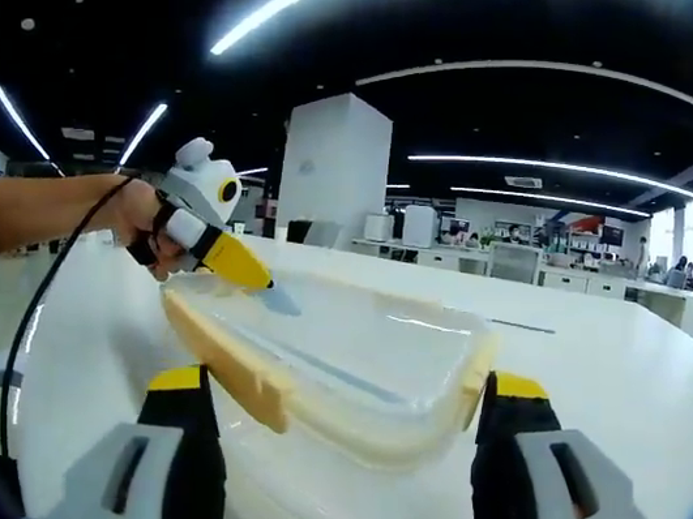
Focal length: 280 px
1. What is the depth value of point (150, 103)?
~3154 millimeters.
2. how far between point (381, 176) and point (176, 230)
~3902 millimeters.
3. So is point (145, 290) further from the camera than 200 millimeters, would you say? Write 1 for yes and 0 for no.
1
4. Give me the range from the camera to point (176, 230).
~172 millimeters.
5. Which one is more distant from the lens: point (252, 261) or point (381, 176)?
Point (381, 176).
6. Given point (289, 39) and point (415, 476), return the one farther from the camera.
Point (289, 39).
7. Quick check: how far is point (145, 290) from point (415, 476)?
~452 millimeters.
